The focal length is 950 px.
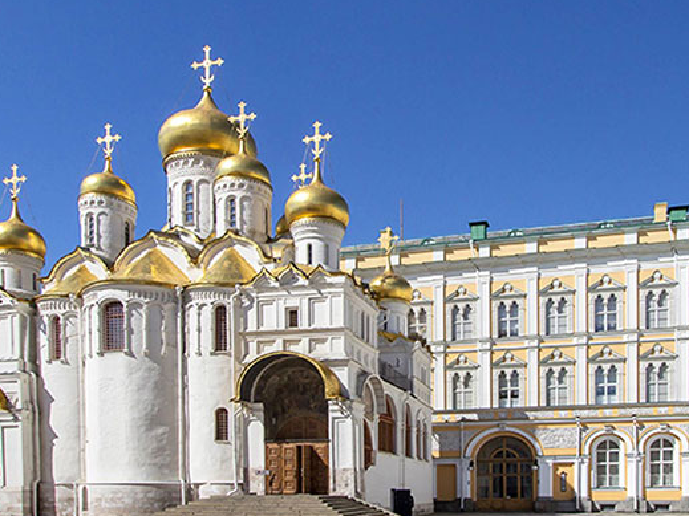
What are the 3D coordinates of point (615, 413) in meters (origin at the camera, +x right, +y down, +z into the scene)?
(11.45, 6.57, 39.77)

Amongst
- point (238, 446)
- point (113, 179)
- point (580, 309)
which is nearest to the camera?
point (238, 446)

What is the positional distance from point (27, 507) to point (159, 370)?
6360mm

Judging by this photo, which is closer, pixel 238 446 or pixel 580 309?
pixel 238 446

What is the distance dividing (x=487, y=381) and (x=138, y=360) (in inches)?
709

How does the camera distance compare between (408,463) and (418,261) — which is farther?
(418,261)

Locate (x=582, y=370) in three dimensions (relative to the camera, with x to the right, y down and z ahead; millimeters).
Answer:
(10376, 4928, 41103)

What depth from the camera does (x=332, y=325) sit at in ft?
93.8

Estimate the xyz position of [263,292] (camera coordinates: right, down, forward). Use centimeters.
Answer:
(-251, 107, 2946)

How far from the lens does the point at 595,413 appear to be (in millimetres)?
40018

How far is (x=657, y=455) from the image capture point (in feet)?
128

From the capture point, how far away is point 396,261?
45.0 metres

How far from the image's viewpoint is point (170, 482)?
2931 centimetres

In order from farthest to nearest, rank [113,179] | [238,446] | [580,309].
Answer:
[580,309], [113,179], [238,446]

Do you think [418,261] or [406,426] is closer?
[406,426]

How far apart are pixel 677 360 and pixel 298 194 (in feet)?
61.7

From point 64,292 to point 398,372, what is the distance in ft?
41.9

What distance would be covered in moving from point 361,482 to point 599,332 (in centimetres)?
1747

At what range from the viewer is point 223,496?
2842cm

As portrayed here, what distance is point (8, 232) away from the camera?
3428 centimetres

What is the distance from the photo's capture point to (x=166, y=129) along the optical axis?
3542cm

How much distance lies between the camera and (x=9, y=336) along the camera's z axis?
3254 cm

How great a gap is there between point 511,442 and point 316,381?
1481 centimetres
